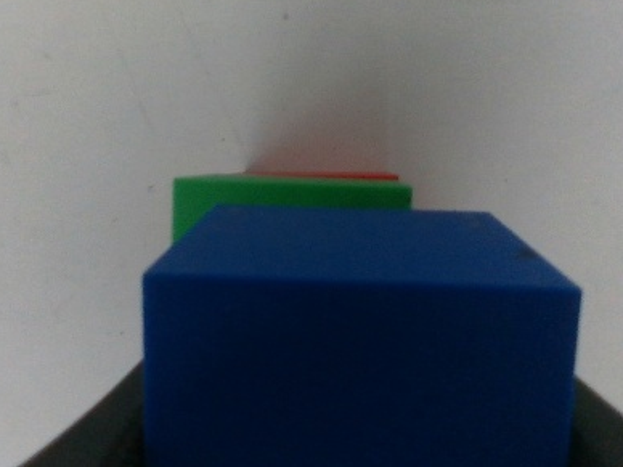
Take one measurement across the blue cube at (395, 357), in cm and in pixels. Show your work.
True size ≈ 5.5 cm
Edge pixels: (145, 357), (574, 357)
Size in the image = 574 − 145 = 429 px
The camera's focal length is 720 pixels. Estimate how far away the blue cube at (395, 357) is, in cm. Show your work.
Distance = focal length × true size / size in the image = 720 × 5.5 / 429 = 9.2 cm
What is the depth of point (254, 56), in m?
0.245
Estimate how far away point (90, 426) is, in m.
0.092
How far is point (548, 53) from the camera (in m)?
0.244
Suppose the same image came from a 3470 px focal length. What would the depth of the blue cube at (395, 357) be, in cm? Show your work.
Distance = focal length × true size / size in the image = 3470 × 5.5 / 429 = 44.5 cm
